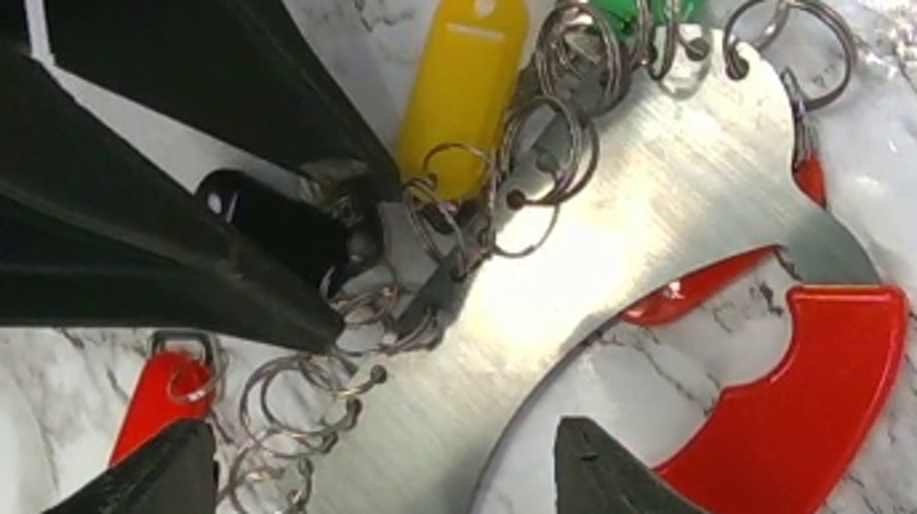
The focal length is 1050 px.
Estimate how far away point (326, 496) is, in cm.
24.8
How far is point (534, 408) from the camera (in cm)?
22.2
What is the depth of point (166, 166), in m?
0.27
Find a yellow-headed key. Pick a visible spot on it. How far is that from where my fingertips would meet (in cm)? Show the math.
Where the fingertips would meet: at (380, 442), depth ≈ 14.9 cm
Yellow-headed key: at (465, 78), depth ≈ 22.0 cm
Forward = object depth - fingertip depth = 22.0 - 14.9 = 7.1 cm
Right of the fingertips ≈ 1.5 cm
Down from the fingertips ≈ -6.7 cm
Distance = √(forward² + right² + down²) = √(7.1² + 1.5² + (-6.7)²) = 9.9 cm
